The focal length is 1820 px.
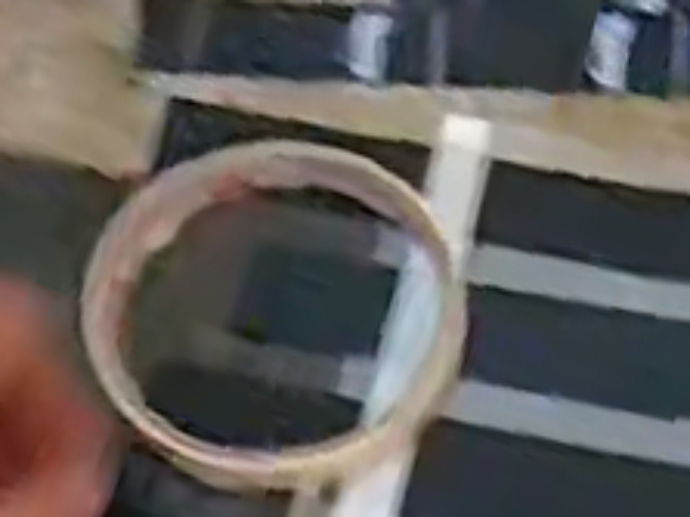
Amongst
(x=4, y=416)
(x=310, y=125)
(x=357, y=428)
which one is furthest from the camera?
(x=310, y=125)

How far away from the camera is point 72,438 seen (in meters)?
0.37

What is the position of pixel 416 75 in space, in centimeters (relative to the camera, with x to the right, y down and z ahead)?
(1.8, -4.7, 46.7)

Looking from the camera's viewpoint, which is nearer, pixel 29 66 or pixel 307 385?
pixel 307 385

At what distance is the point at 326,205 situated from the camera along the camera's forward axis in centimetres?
44.2

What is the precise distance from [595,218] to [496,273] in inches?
1.14

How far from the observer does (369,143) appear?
1.480 feet

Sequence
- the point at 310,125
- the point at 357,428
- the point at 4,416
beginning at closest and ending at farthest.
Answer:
the point at 4,416, the point at 357,428, the point at 310,125

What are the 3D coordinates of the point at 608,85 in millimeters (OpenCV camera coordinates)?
(67, -44, 464)

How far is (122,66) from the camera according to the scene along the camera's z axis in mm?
473

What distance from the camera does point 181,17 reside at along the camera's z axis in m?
0.48

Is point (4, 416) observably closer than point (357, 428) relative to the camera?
Yes

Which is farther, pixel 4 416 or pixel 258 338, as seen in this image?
pixel 258 338

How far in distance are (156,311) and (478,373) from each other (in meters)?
0.07

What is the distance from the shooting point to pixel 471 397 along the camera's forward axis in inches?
16.47

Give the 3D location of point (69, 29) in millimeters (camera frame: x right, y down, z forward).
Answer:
(-70, -59, 478)

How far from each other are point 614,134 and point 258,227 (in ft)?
0.30

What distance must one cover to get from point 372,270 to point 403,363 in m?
0.03

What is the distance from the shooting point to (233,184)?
444 millimetres

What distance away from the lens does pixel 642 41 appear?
0.47 metres

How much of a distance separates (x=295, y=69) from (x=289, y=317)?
0.246 feet

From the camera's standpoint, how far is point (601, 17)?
0.47 meters

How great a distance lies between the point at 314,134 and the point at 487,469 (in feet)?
0.32
